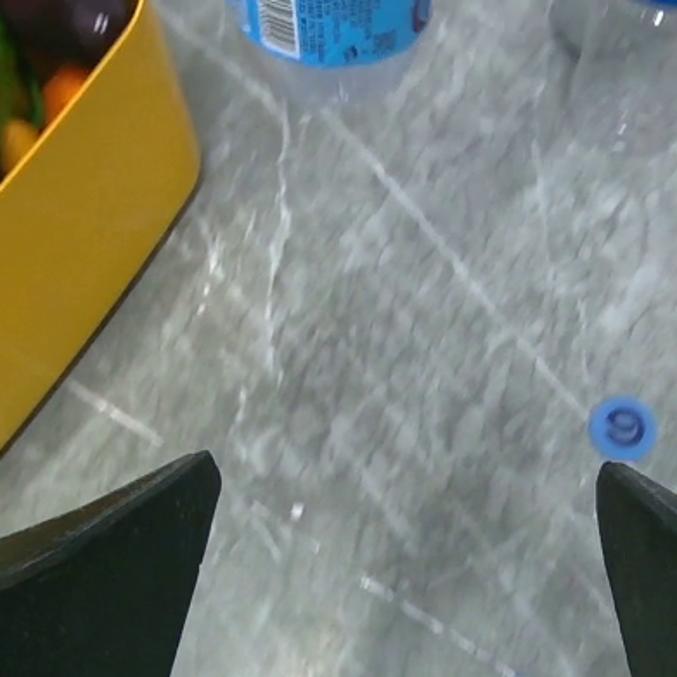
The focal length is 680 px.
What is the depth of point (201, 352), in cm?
34.9
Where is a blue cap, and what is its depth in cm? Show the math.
Pixel: (624, 425)
Opposite edges: (589, 430), (657, 430)
Size in the image = 657 − 589 = 68 px
Actual size ≈ 3.3 cm
Depth = focal length × actual size / size in the image = 680 × 3.3 / 68 = 33.0 cm
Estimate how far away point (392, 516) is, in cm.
32.0
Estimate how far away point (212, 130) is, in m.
0.396
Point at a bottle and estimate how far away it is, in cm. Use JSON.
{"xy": [638, 32], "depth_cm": 31.4}
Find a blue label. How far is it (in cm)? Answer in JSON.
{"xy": [315, 19], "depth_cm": 19.4}
